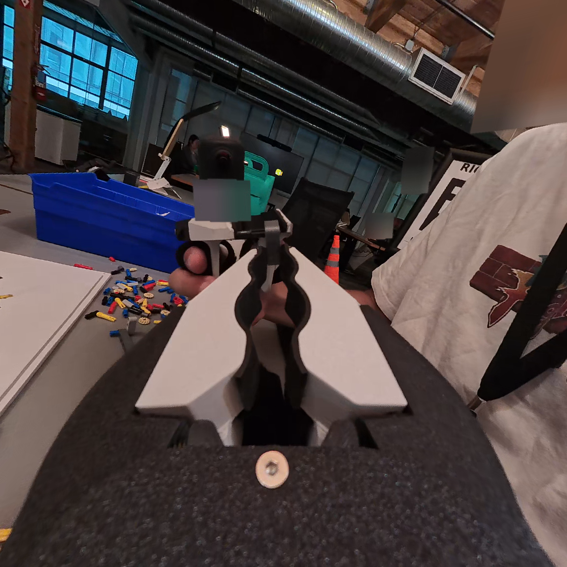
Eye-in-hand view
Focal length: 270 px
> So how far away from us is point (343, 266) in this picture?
~471.8 centimeters
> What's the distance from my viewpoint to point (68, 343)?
~26.4 centimeters
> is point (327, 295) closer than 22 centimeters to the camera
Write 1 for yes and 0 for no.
1
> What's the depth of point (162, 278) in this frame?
~46.7 centimeters
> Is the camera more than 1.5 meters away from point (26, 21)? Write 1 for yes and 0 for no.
1
